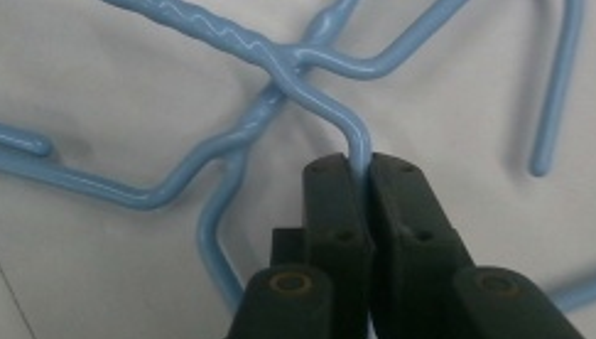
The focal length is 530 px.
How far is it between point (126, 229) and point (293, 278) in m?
0.057

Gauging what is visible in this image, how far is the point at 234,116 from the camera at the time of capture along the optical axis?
11.8cm

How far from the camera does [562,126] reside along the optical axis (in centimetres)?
12.3

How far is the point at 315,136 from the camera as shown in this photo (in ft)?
0.391

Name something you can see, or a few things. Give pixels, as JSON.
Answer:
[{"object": "blue hanger", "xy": [160, 6]}]

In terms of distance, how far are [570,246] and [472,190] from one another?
1.05 inches

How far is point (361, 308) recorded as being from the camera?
76mm

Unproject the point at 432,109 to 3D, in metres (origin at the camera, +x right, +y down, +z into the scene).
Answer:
(0.031, -0.014, 0.121)

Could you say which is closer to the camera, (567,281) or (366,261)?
(366,261)

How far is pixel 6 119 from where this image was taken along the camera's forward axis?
0.115 meters

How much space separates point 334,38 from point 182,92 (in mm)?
36

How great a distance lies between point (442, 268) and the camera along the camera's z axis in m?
0.074

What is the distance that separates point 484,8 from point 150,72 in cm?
7.7

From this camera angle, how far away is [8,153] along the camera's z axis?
0.376ft

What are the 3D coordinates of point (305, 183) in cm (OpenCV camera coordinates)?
(0.1, 0.2, 9.2)

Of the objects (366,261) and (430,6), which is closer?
(366,261)

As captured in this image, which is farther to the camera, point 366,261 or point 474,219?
point 474,219

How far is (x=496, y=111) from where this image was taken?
0.399ft
